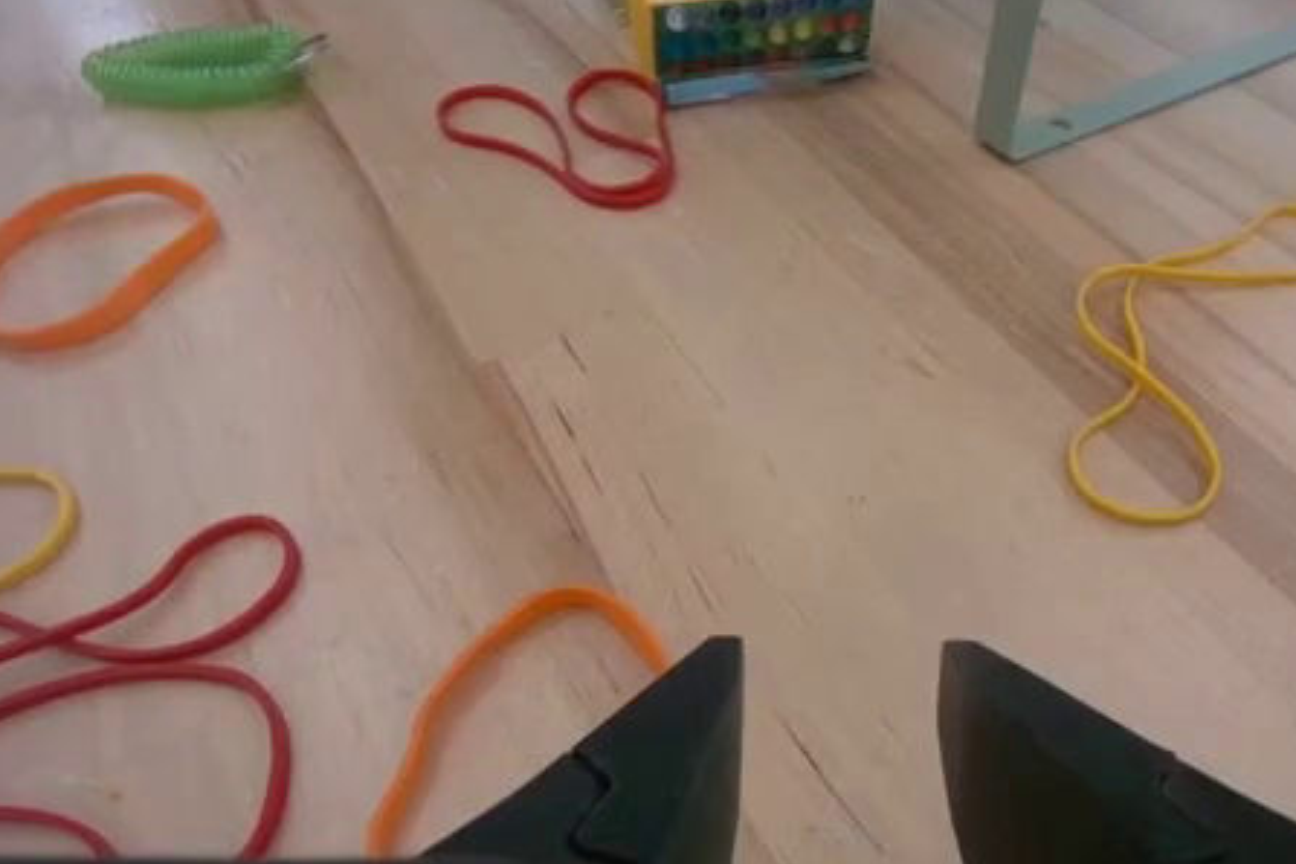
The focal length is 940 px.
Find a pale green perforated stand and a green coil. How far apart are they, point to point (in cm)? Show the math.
Pale green perforated stand: pixel (1019, 134), depth ≈ 27.7 cm
Green coil: pixel (213, 68), depth ≈ 29.7 cm
Gap in the image plane ≈ 25.3 cm
Depth gap = 29.7 - 27.7 = 2.0 cm
Total distance = √(gap in the image plane² + depth gap²) = √(25.3² + 2.0²) = 25.4 cm
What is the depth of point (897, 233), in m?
0.250
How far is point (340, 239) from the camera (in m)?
0.245
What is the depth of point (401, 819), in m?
0.153
